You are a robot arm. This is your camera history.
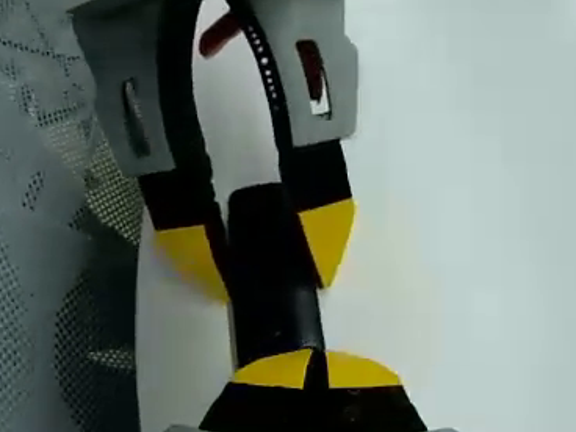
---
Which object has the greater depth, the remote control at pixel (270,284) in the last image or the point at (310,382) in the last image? the remote control at pixel (270,284) in the last image
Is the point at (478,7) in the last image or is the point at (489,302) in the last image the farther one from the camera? the point at (478,7) in the last image
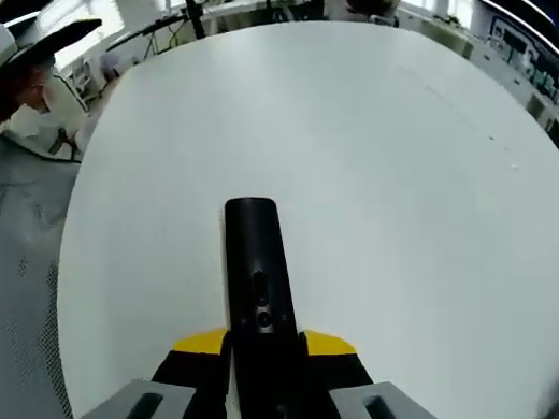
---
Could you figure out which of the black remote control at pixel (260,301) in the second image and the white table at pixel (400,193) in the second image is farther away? the white table
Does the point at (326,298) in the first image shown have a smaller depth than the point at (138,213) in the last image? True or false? true
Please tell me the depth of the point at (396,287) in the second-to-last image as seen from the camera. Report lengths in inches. approx. 6.0 inches
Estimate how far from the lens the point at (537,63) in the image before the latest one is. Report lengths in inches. approx. 8.2 inches
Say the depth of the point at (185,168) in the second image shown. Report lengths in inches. approx. 8.2 inches
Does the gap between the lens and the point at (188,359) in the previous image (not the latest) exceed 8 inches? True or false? false
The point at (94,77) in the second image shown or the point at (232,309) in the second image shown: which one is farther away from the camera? the point at (94,77) in the second image shown
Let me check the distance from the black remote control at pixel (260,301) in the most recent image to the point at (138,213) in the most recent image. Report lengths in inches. approx. 5.8 inches
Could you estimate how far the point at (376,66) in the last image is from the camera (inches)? approx. 13.0 inches
